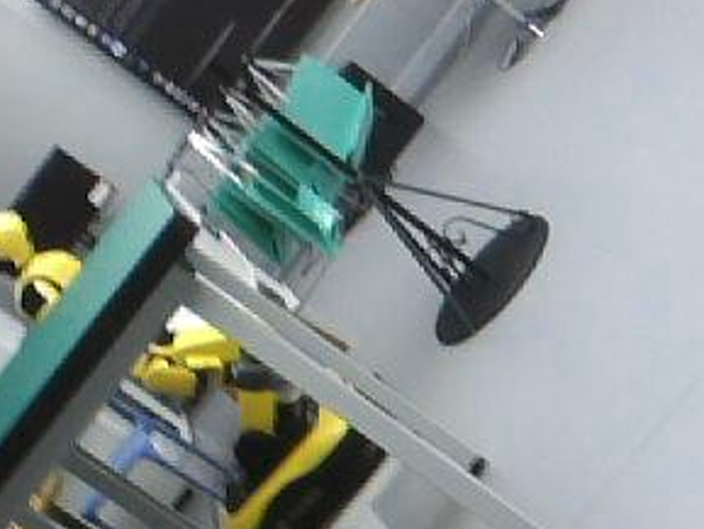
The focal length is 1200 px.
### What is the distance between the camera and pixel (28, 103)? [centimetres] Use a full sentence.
In camera coordinates, pixel (28, 103) has a depth of 464.5 centimetres.

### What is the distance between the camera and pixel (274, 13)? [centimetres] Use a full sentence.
In camera coordinates, pixel (274, 13) has a depth of 454.5 centimetres.

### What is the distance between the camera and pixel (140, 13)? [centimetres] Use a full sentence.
In camera coordinates, pixel (140, 13) has a depth of 454.1 centimetres.

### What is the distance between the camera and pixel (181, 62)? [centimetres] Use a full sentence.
In camera coordinates, pixel (181, 62) has a depth of 458.4 centimetres.

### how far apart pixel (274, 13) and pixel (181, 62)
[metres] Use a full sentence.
From pixel (274, 13) to pixel (181, 62) it is 0.396 metres.

